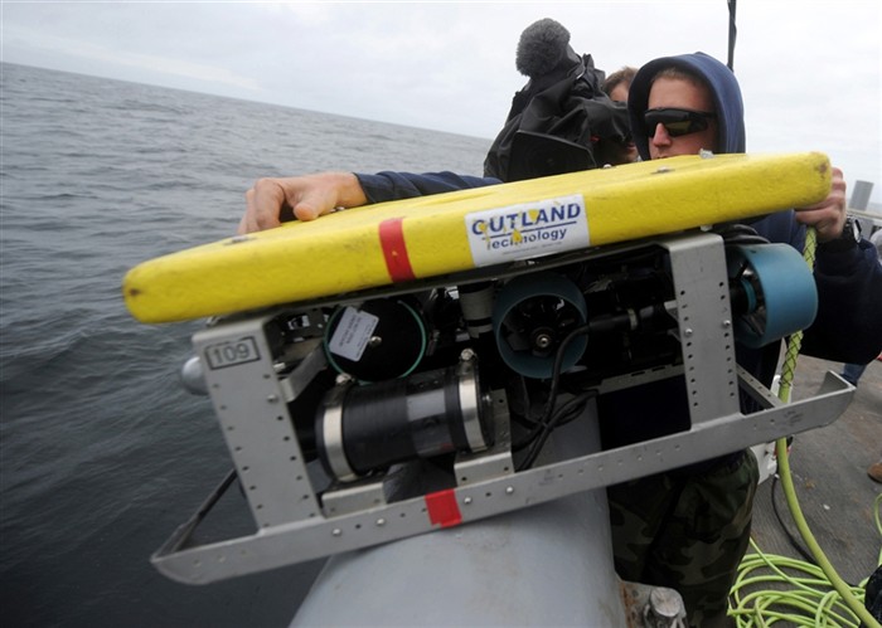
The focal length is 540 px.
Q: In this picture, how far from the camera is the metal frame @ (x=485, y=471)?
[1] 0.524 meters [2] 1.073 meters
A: [1] 0.524 meters
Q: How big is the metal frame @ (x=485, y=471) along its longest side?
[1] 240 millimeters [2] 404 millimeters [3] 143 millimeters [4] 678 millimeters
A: [4] 678 millimeters
